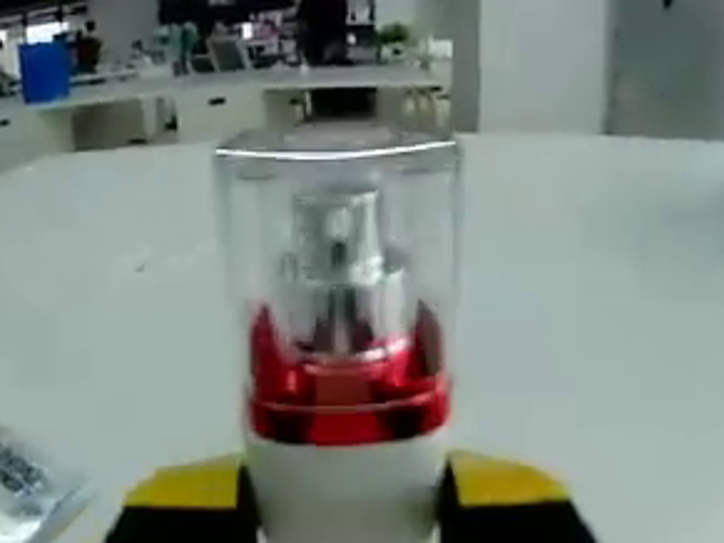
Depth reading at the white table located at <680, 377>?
26.8 centimeters from the camera.
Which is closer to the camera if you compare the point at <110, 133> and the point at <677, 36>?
The point at <677, 36> is closer.
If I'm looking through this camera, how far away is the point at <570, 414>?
The camera is 25.2 centimeters from the point at <570, 414>.
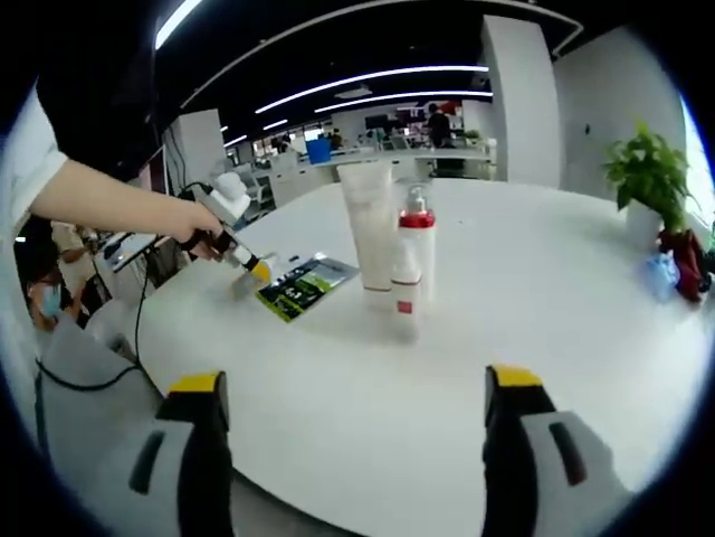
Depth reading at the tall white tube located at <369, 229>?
25.6 centimeters from the camera.
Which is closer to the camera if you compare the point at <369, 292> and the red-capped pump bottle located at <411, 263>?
The red-capped pump bottle located at <411, 263> is closer.
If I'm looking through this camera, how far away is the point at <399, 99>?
The camera is 455.2 centimeters from the point at <399, 99>.
